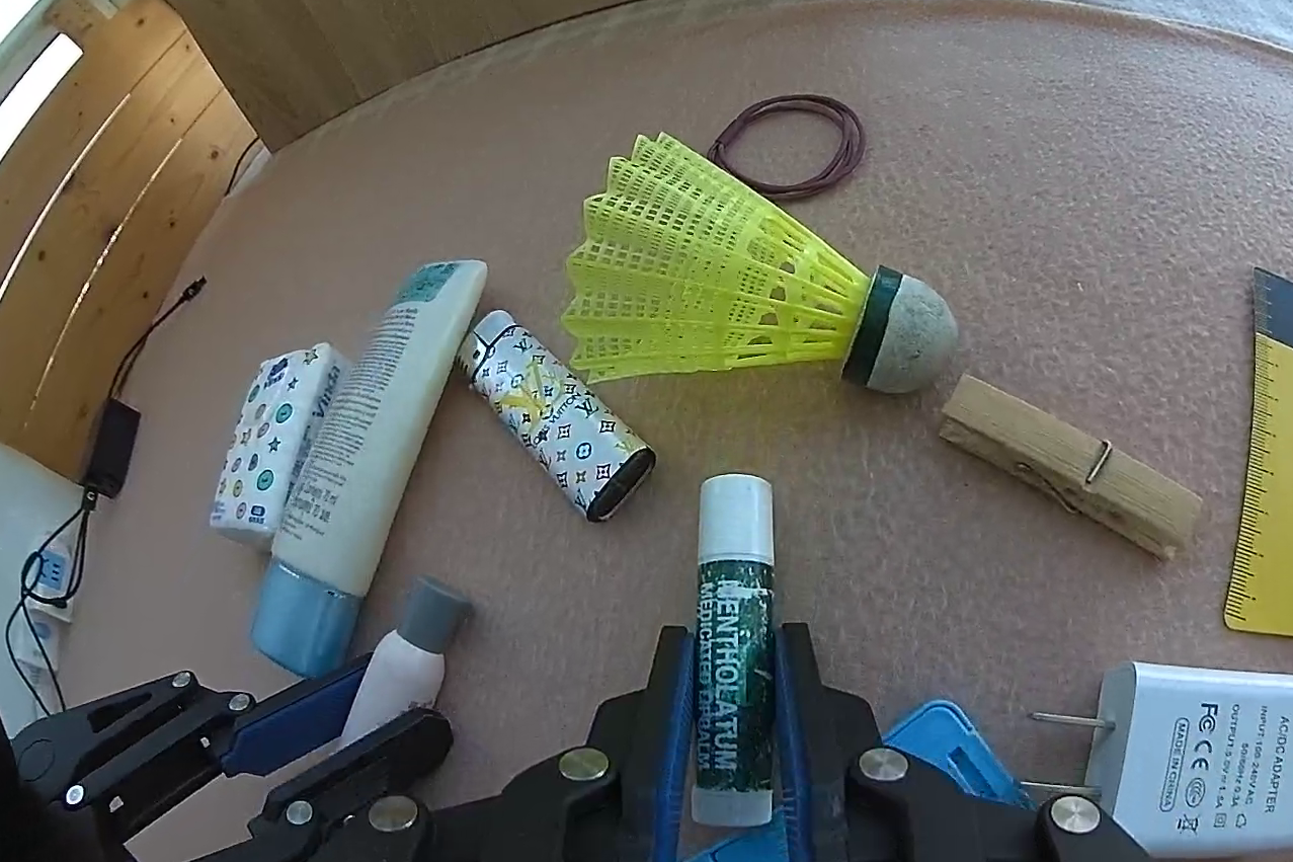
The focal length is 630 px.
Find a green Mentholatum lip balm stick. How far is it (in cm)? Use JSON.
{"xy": [735, 642], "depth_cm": 11.7}
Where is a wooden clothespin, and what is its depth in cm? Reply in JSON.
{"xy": [1069, 465], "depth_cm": 11.2}
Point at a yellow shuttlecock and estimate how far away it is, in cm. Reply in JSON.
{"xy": [730, 288], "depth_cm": 12.2}
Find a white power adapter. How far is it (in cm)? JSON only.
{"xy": [1216, 759], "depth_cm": 7.5}
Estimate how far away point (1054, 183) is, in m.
0.148
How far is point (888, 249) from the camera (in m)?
0.156
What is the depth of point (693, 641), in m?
0.120
